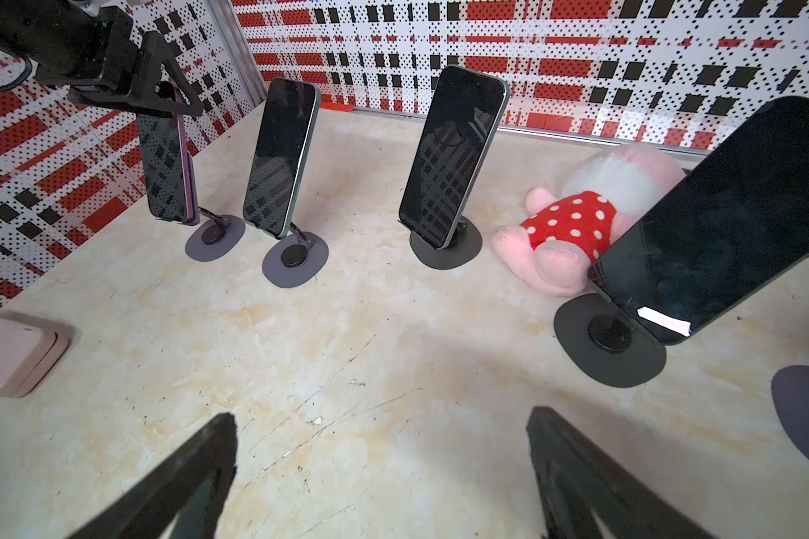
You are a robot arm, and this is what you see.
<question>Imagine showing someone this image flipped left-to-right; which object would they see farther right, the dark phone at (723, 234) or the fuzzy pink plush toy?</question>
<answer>The fuzzy pink plush toy</answer>
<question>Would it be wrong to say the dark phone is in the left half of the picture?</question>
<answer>Yes</answer>
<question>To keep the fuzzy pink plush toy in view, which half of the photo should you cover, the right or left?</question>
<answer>Left</answer>
